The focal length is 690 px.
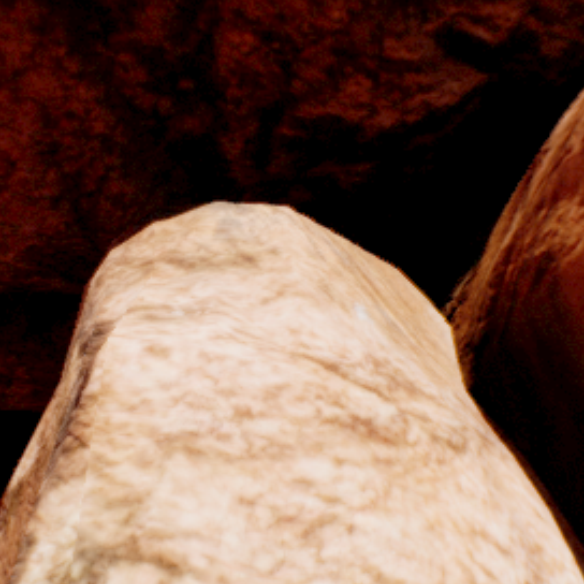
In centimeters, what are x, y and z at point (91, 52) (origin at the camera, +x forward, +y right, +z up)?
(470, -145, 171)

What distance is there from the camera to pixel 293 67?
15.8 feet

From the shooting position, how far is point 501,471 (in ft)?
10.8

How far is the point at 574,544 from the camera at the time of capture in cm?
340

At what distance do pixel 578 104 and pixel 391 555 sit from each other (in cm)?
230

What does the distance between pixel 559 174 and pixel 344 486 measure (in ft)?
6.00

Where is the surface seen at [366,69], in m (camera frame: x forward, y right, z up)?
(4.97, 0.48, 1.58)

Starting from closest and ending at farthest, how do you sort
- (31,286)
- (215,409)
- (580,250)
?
(215,409) → (580,250) → (31,286)

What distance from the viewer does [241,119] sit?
16.6 feet

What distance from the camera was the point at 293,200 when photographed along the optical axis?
18.9ft

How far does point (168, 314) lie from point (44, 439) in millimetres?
1230

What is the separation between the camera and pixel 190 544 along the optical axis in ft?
6.85

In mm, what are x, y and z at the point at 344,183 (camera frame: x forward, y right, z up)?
(5760, 380, 897)

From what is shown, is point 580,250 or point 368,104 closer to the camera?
point 580,250

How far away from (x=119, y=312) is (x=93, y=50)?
2472 mm

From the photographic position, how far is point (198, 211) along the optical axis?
3764 millimetres

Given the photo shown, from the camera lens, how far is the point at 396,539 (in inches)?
92.8

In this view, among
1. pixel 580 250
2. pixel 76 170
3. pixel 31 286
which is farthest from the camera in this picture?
pixel 31 286

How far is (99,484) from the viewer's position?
2.24 meters

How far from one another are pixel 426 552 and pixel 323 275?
1.54 metres

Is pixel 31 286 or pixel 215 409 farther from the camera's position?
pixel 31 286

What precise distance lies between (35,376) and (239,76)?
11.2 ft

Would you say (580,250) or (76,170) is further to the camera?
(76,170)
